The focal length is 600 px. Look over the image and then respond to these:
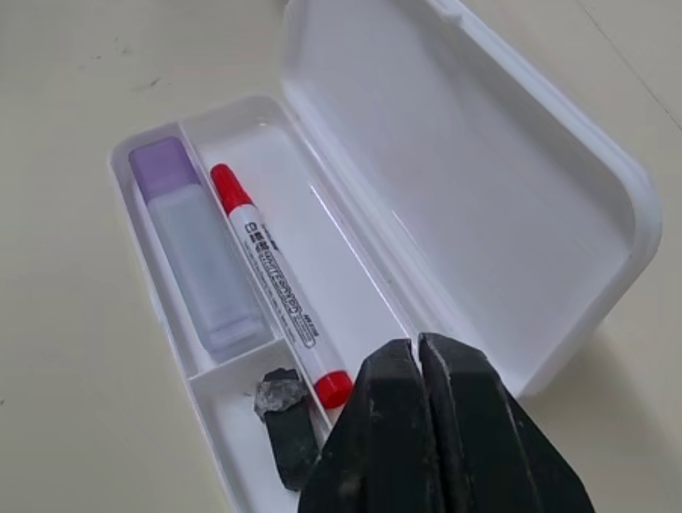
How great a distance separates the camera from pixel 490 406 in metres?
0.071

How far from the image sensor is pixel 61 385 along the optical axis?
220mm

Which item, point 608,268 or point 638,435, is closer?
point 608,268

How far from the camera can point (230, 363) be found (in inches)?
8.30

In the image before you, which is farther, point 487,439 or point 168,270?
point 168,270

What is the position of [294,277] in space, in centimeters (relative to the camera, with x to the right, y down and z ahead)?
(-1.8, 0.9, 23.6)

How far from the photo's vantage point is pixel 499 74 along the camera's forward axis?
0.163m

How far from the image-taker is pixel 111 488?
0.639ft

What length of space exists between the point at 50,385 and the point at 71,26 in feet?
0.813

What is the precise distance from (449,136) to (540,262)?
0.053 m

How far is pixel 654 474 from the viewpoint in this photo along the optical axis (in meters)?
0.188

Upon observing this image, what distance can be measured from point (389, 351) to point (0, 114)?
0.315 meters

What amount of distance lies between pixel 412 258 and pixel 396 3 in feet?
0.290

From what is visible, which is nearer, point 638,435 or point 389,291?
point 638,435

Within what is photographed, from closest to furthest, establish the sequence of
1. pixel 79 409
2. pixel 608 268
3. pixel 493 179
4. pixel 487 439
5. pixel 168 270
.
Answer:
pixel 487 439, pixel 608 268, pixel 493 179, pixel 79 409, pixel 168 270

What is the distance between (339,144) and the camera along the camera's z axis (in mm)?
264

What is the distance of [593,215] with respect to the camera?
0.474 feet

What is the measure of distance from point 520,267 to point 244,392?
0.105 m

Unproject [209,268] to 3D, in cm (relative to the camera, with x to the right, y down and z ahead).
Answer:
(-5.2, 0.5, 23.8)

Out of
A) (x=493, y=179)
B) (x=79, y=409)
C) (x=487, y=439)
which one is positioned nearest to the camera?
(x=487, y=439)

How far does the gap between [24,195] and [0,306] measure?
2.49 inches

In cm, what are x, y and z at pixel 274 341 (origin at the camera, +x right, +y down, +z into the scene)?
(-2.4, 3.1, 21.3)

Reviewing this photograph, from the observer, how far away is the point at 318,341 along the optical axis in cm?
21.2
